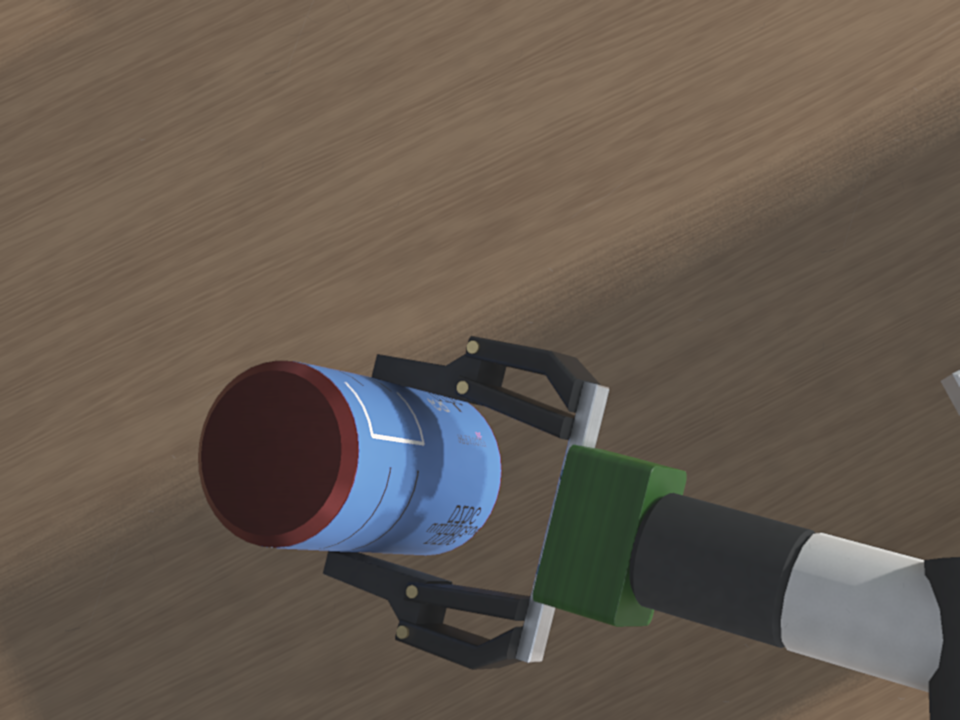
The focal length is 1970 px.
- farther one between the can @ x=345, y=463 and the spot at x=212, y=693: The spot at x=212, y=693.
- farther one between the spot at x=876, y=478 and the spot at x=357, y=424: The spot at x=876, y=478.
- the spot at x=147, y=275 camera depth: 1.79m.
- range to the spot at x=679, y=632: 1.74m.
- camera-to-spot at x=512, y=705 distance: 1.73m.
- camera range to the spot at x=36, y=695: 1.73m.
